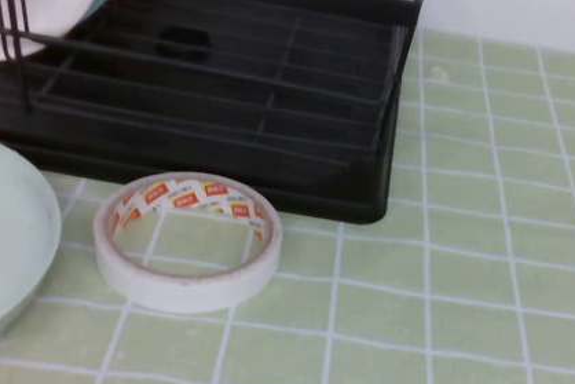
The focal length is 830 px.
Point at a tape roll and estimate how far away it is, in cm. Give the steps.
Pixel: (180, 295)
Edges: (95, 242), (281, 242)
Size in the image = 281 - 95 = 186 px
Real size: about 8.4 cm
Depth = focal length * real size / size in the image = 830 * 8.4 / 186 = 37.5 cm
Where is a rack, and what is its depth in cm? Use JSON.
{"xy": [242, 99], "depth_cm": 48.3}
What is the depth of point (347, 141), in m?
0.455
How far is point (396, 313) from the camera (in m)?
0.392
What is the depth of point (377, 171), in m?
0.443
